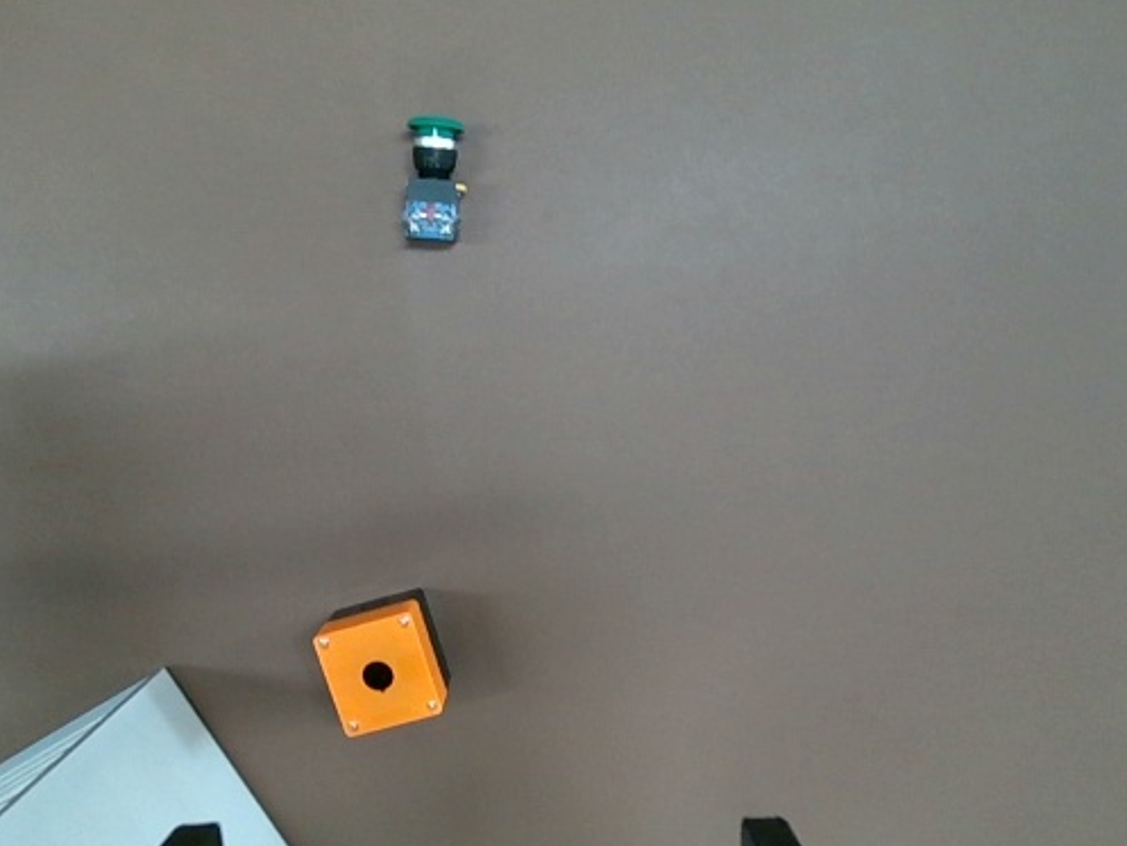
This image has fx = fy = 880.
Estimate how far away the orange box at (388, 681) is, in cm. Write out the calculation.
True span ≈ 8.8 cm
Endpoints: (364, 605), (402, 724)
Span in the image = √((402 − 364)² + (724 − 605)²) = 125 px
Depth = focal length × true span / span in the image = 880 × 8.8 / 125 = 62.0 cm
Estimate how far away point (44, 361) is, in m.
0.630
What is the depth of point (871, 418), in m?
0.634
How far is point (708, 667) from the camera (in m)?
0.673
